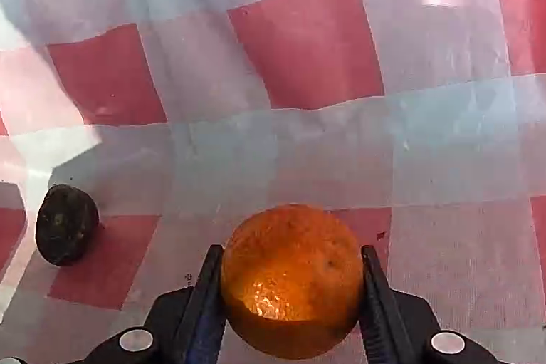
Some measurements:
Give the pixel coordinates of the checked cloth. Not visible? Then just say not visible.
=> (432, 120)
Point to the orange. Not visible? Then just say not visible.
=> (291, 281)
